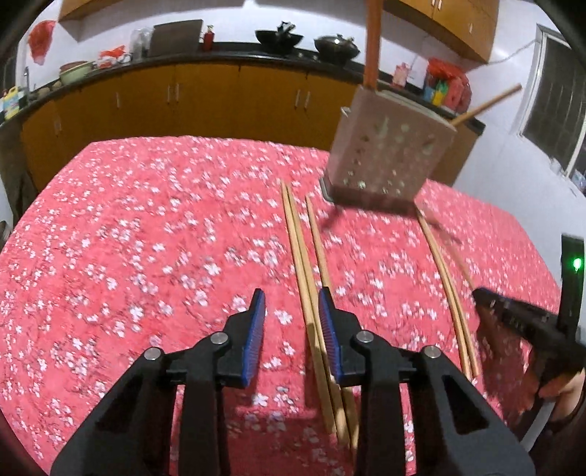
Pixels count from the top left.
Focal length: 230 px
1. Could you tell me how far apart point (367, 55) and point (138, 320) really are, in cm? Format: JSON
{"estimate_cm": 28.1}
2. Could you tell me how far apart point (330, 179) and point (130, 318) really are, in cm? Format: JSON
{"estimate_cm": 25.0}
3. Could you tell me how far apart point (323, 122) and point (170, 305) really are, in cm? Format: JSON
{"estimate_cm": 137.0}
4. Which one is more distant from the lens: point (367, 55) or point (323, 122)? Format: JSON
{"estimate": "point (323, 122)"}
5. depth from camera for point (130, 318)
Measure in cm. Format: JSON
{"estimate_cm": 12.7}
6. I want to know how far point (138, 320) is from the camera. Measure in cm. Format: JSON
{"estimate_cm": 12.9}
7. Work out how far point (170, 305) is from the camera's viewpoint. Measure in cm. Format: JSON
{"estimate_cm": 14.4}
